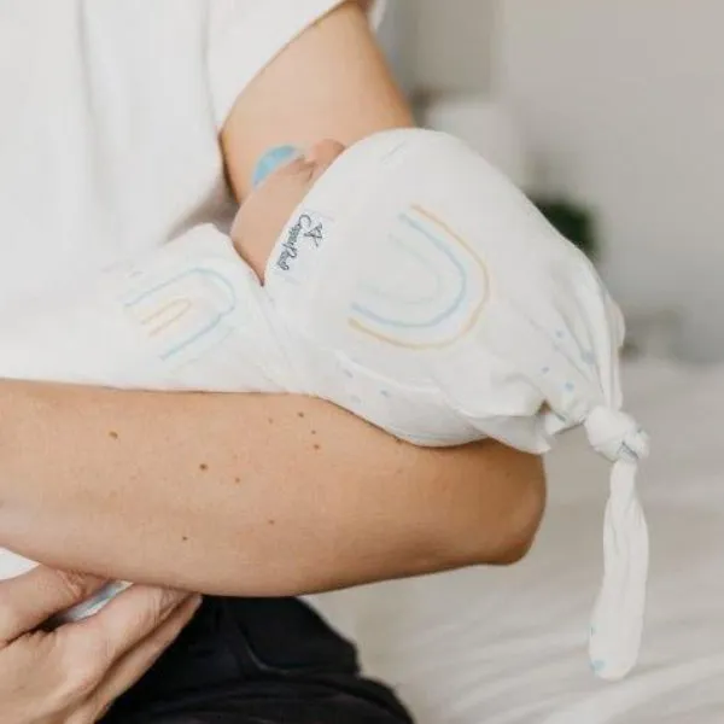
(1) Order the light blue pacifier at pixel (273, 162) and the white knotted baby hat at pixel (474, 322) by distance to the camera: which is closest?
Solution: the white knotted baby hat
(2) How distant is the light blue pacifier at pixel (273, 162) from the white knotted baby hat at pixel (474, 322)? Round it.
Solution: 18 cm
